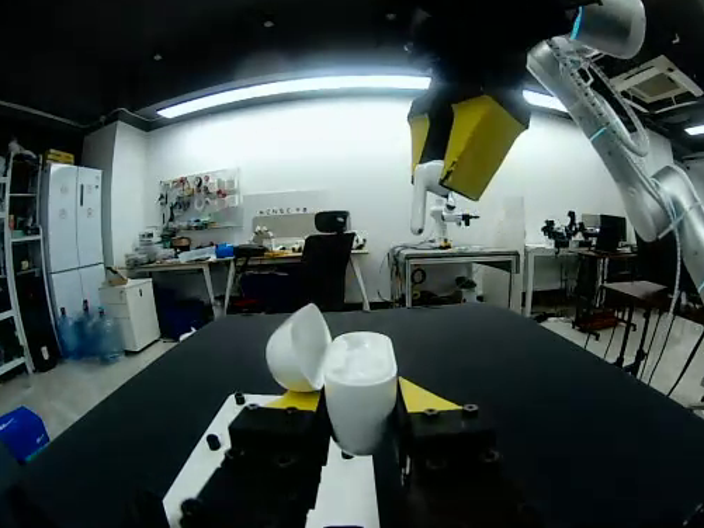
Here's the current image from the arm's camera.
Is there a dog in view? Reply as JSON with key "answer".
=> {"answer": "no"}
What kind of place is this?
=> A robotics lab or workshop
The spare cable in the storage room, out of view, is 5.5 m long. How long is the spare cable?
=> 5.5 m
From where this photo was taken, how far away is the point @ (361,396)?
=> about 0.09 meters
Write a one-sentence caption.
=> A gripper with yellow fingers holds a small white object over a black surface in a workshop-like room.
